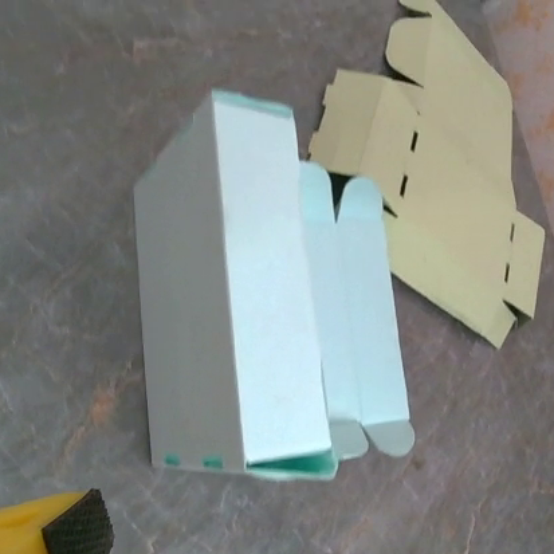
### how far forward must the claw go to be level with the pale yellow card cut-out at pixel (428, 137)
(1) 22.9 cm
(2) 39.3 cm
2

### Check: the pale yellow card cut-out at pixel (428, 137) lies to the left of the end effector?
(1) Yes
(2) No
2

